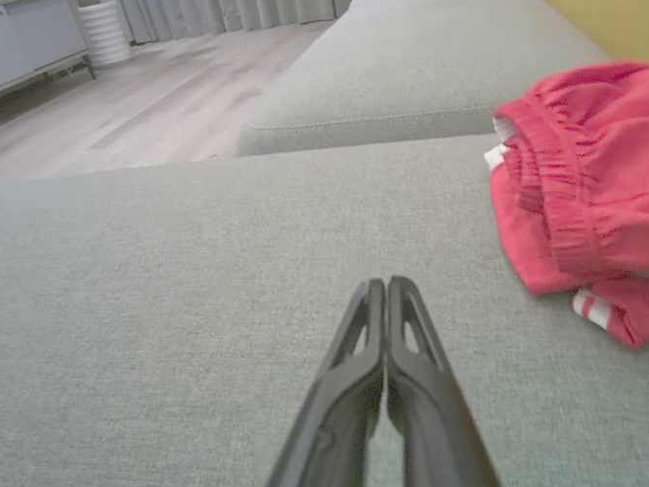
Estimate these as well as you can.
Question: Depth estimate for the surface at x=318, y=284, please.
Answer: ~25.6 cm

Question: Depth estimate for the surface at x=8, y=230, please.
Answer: ~40.5 cm

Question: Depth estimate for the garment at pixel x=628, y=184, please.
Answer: ~19.1 cm

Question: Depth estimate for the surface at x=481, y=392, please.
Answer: ~18.3 cm

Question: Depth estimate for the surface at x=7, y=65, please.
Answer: ~244.3 cm

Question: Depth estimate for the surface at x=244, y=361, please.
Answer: ~22.2 cm

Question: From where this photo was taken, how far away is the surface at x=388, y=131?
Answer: ~61.6 cm

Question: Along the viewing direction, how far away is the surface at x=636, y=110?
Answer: ~22.0 cm

